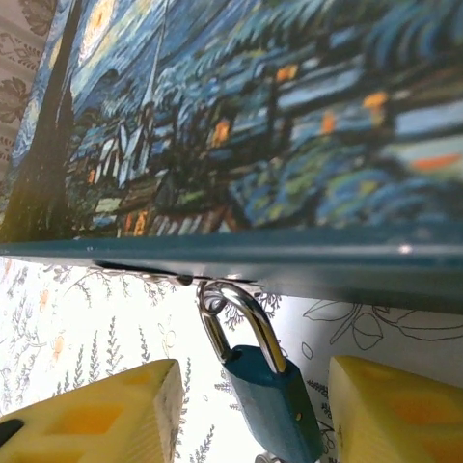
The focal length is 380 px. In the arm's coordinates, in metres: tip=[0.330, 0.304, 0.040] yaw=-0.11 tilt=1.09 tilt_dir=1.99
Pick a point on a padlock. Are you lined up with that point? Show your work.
Padlock: at (268, 385)
Going straight down, the gripper lands at: (255, 374)
Gap right in the image: about 0.011 m
Gap up in the image: about -0.003 m
Image right, in the arm's axes = (cos(yaw), sin(yaw)) = (cos(-0.11), sin(-0.11)) = (0.994, -0.110)
Image up, in the arm's axes = (-sin(yaw), cos(yaw)) = (0.110, 0.994)
Move = gap right * image right + gap up * image up = 0.011 * (0.994, -0.110) + (-0.003) * (0.110, 0.994) = (0.011, -0.004) m
New position = tip + move = (0.330, 0.304) + (0.011, -0.004) = (0.341, 0.300) m
Length of the move = sqrt(0.011^2 + (-0.004)^2) = 0.012 m
Lined up (within 0.02 m)? 0.012 < 0.02, so yes
